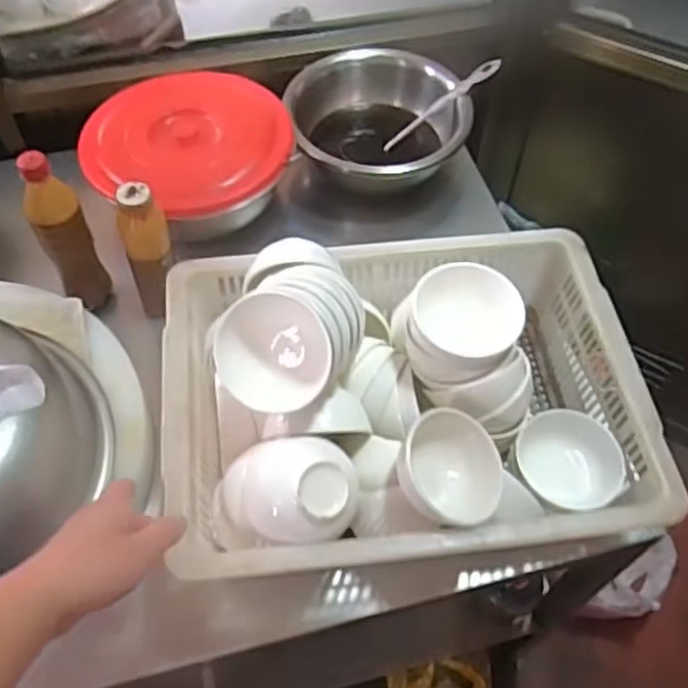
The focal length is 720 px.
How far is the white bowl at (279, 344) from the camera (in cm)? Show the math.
Opposite edges: (272, 291), (272, 414)
Real span ≈ 11.7 cm
Span in pixels = 414 - 291 = 123 px
Depth = focal length * real span / span in pixels = 720 * 11.7 / 123 = 68.5 cm
